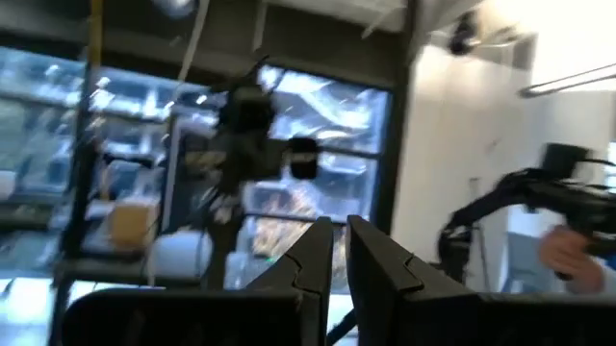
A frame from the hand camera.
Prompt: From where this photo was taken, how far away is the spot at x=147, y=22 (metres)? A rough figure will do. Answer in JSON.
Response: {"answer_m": 2.85}

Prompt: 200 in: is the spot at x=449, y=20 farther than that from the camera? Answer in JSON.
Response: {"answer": false}

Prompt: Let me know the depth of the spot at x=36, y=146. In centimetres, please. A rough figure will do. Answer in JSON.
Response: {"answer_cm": 259}

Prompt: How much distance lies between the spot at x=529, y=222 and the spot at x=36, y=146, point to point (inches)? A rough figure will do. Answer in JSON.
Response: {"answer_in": 169}

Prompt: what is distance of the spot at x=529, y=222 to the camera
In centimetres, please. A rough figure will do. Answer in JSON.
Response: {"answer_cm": 271}

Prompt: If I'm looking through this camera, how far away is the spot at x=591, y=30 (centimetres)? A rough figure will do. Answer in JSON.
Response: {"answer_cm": 236}

